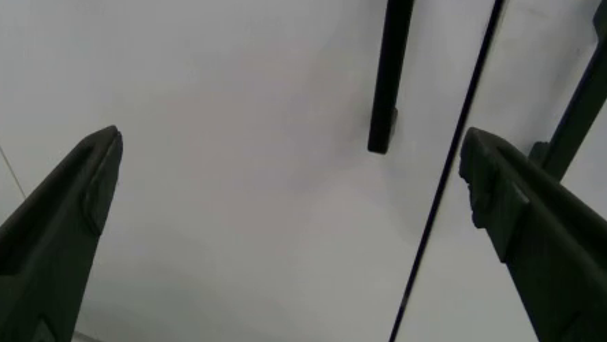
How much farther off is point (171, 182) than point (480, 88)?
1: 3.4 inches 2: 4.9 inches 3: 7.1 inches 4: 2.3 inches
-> 2
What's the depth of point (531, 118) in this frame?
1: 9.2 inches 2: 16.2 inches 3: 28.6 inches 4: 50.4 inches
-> 1
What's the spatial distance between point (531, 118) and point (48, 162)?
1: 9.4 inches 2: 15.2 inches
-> 2
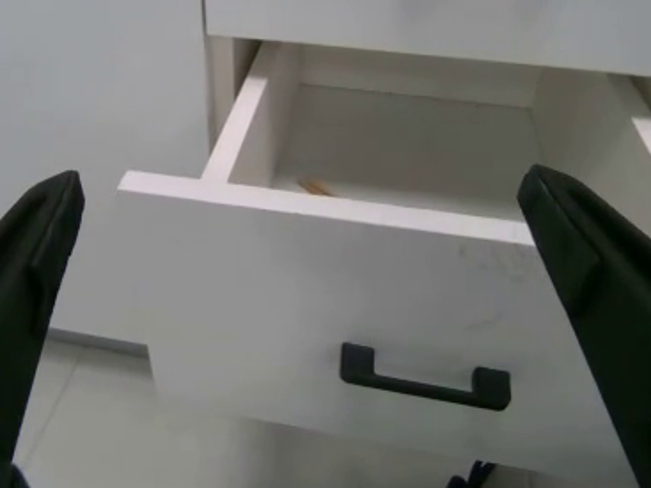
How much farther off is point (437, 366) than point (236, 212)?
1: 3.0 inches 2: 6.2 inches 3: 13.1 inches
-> 1
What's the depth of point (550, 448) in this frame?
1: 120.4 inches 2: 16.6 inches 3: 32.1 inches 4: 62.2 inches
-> 2
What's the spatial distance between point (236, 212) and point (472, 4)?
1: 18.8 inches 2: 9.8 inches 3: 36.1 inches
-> 2
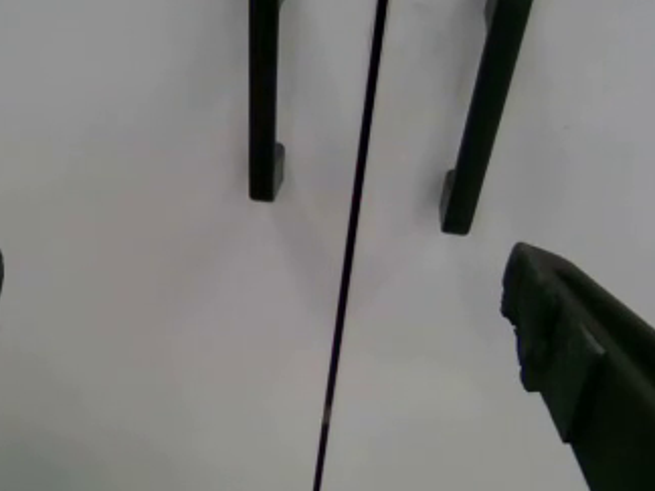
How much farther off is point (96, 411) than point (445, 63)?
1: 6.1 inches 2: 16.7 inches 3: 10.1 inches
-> 1
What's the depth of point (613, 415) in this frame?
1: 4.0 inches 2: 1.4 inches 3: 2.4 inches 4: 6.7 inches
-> 1
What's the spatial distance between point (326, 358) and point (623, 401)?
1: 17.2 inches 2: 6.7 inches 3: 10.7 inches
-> 3
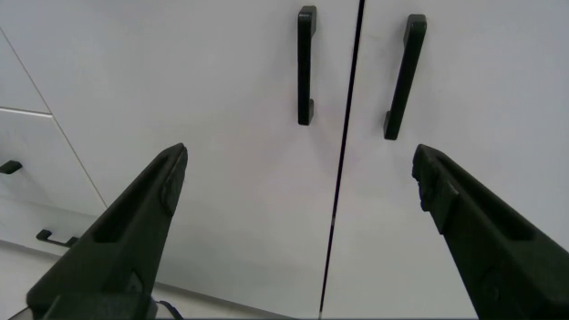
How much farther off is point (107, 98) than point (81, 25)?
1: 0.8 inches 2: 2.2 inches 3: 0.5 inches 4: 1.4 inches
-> 2
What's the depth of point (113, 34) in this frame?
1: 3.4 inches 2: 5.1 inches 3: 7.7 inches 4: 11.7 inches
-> 4
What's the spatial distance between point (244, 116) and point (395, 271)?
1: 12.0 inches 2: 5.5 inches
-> 1
